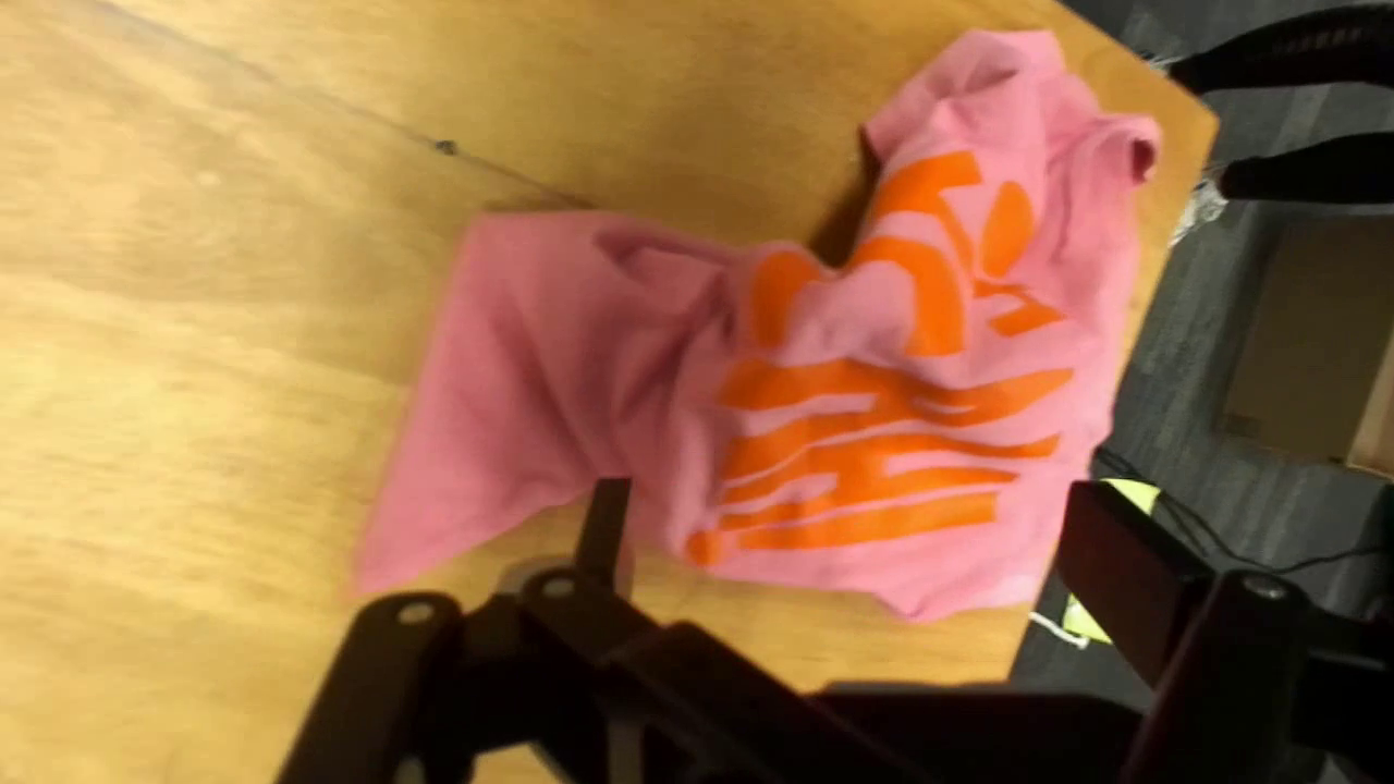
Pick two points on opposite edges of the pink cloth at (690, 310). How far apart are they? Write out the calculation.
Actual size ~ 22.6 cm
Edge pixels: (446, 297), (1121, 334)
Size in pixels = sqrt((1121 - 446)**2 + (334 - 297)**2) = 676 px
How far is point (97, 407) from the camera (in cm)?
22.5
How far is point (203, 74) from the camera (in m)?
0.220
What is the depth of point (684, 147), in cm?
27.3
